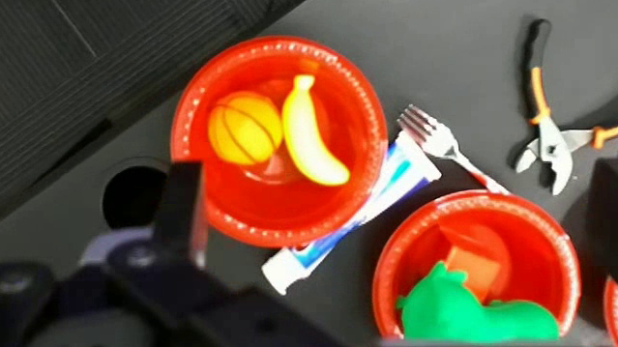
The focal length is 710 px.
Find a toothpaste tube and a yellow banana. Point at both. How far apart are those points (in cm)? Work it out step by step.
Toothpaste tube: pixel (406, 172), depth ≈ 62.3 cm
Yellow banana: pixel (320, 167), depth ≈ 58.2 cm
Offset in the image plane ≈ 8.0 cm
Depth offset = 62.3 − 58.2 = 4.1 cm
Total distance = √(offset in the image plane² + depth offset²) = √(8.0² + 4.1²) = 9.0 cm
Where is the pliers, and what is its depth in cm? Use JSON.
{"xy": [552, 148], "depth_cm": 62.4}
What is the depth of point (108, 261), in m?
0.12
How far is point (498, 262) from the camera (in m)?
0.63
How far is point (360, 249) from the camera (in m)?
0.64
